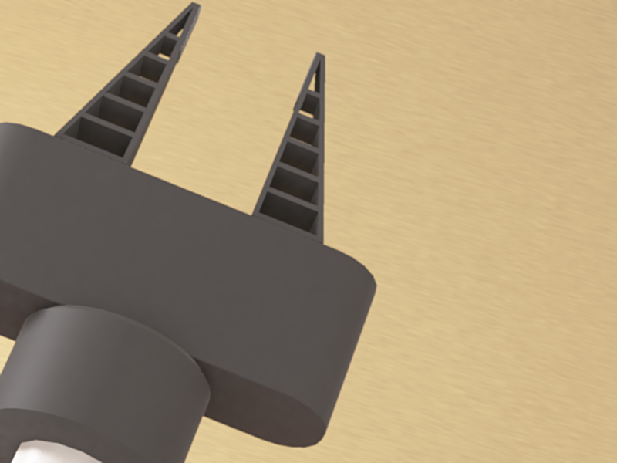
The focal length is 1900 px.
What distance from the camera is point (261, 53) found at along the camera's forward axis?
6.405ft

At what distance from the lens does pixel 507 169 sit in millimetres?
1926

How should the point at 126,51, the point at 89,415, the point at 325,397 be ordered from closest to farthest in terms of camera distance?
the point at 89,415, the point at 325,397, the point at 126,51

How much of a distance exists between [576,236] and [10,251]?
4.201ft

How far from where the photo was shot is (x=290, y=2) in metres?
1.974

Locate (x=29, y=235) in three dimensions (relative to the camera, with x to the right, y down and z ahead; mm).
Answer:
(-101, 2, 686)

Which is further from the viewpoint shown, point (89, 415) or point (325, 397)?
point (325, 397)

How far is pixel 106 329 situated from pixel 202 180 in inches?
48.90

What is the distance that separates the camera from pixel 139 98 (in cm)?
75.2

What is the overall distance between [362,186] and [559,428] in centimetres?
31.0

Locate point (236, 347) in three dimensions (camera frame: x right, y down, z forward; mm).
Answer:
(-26, 42, 683)

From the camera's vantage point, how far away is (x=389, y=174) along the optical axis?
191.6 cm

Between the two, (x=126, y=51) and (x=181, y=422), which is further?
(x=126, y=51)

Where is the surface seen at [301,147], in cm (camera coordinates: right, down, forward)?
(-0.3, -3.3, 74.3)

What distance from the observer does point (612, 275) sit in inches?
74.56

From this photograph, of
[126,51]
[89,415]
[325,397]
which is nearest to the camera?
[89,415]

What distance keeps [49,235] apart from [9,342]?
1164mm

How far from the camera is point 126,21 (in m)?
1.955

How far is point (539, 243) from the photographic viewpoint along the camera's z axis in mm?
1900

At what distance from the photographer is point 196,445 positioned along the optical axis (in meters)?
1.807

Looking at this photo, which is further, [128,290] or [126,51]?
[126,51]

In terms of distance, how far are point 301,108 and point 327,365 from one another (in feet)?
0.411

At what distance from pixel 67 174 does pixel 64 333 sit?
0.068 m
